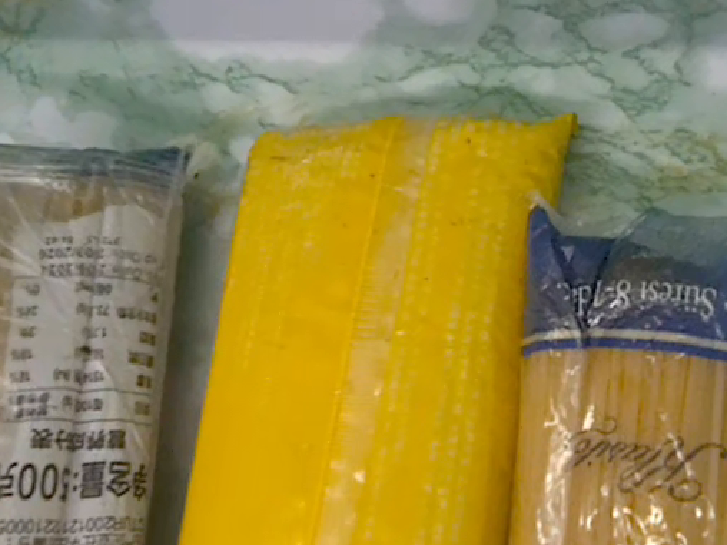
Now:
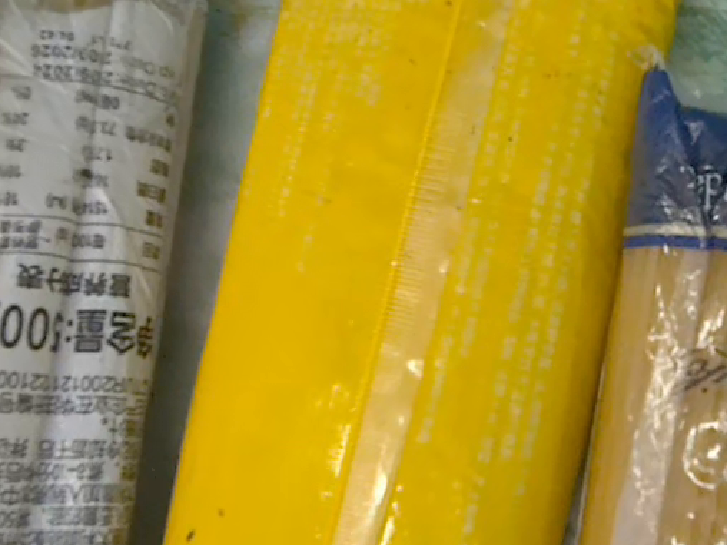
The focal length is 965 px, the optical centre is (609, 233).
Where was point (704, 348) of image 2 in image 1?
[587, 429]
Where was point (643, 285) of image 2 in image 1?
[538, 384]
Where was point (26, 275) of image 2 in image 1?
[38, 438]
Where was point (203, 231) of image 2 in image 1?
[186, 388]
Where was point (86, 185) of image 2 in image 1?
[86, 358]
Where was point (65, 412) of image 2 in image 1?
out of view
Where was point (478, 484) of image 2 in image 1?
out of view
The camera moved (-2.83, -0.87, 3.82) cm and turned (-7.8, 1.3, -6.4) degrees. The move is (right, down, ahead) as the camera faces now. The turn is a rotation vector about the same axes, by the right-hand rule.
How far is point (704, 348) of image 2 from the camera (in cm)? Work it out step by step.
In image 1: (587, 429)
Lens distortion: small, but non-square pixels can throw off triangulation
Depth by eye ≈ 16.4 cm
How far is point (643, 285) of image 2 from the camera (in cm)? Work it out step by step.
In image 1: (538, 384)
Lens distortion: small, but non-square pixels can throw off triangulation
Depth by eye ≈ 17.2 cm
